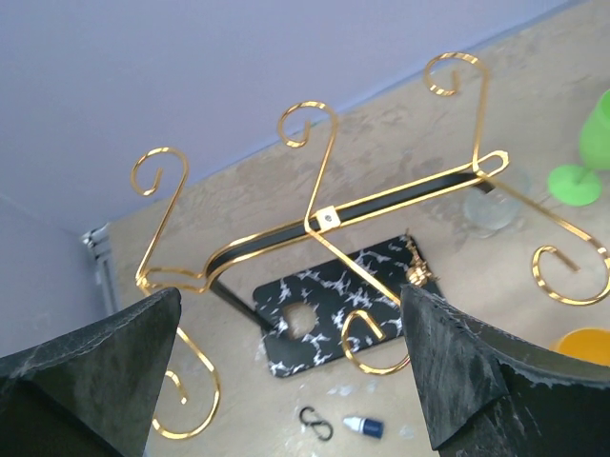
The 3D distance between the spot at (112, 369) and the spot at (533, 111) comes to 0.746 metres.
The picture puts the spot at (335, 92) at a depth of 0.696 metres.
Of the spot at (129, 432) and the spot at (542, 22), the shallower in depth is the spot at (129, 432).
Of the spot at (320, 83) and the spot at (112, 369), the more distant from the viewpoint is the spot at (320, 83).
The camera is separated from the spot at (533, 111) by 0.643 metres.
